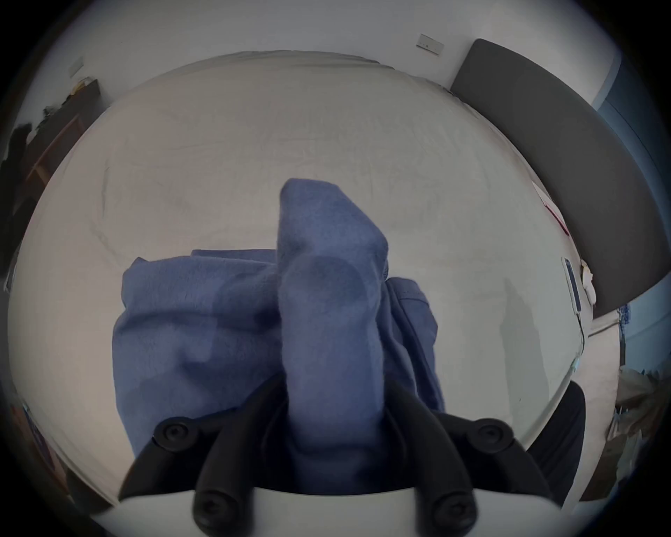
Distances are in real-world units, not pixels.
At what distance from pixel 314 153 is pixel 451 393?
11.29 inches

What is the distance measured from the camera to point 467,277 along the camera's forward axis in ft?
0.599

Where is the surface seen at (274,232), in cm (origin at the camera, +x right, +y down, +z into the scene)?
(-5.1, -3.1, 16.0)

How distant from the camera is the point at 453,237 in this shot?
0.655 feet

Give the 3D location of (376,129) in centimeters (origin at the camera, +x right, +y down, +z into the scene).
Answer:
(6.6, -22.4, 26.4)

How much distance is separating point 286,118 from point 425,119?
332 millimetres

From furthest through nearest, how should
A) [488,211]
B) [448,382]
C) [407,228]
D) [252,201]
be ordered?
1. [488,211]
2. [407,228]
3. [252,201]
4. [448,382]

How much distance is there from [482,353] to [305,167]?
272 millimetres

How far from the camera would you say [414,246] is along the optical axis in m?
0.182

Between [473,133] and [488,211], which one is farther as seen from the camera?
[473,133]

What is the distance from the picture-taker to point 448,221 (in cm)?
20.8

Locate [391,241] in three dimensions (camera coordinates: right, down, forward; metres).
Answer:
(0.052, -0.026, 0.179)

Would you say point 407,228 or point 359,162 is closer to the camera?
point 407,228

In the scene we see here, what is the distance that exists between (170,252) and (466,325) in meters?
0.281

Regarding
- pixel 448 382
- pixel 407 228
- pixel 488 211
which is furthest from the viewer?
pixel 488 211

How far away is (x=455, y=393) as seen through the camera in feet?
0.438

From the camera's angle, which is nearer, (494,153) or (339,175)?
(339,175)

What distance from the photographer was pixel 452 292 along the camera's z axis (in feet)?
0.563

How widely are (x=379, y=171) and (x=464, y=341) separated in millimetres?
208

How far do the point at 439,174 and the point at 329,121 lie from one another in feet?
0.604

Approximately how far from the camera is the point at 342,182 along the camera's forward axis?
19.7 centimetres

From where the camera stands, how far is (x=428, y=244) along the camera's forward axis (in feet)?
0.613

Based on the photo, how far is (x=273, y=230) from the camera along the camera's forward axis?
16.0 centimetres
